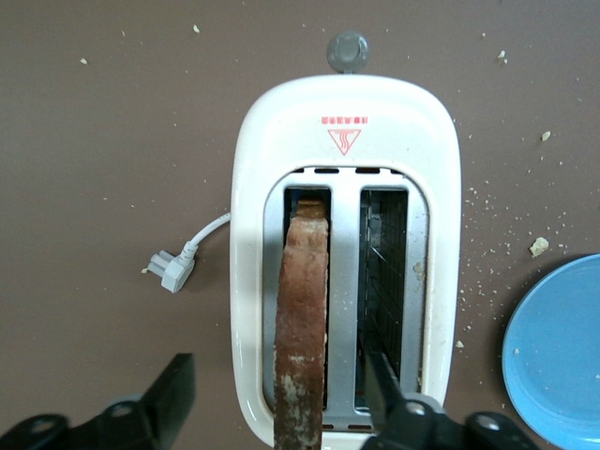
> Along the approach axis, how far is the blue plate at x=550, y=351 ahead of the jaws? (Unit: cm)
18.4
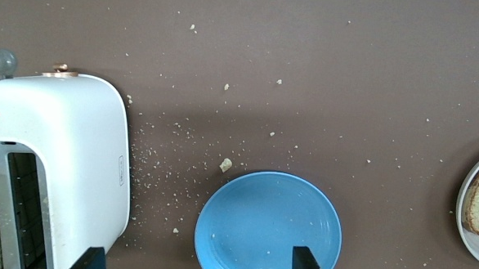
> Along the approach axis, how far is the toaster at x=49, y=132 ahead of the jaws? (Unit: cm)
10.7
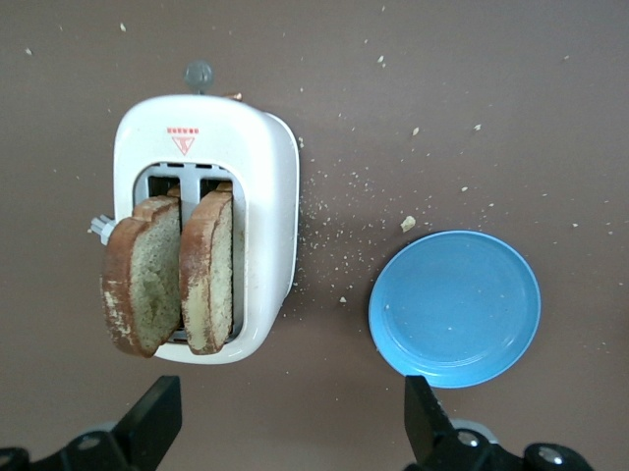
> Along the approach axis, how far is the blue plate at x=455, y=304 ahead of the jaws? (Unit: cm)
29.4
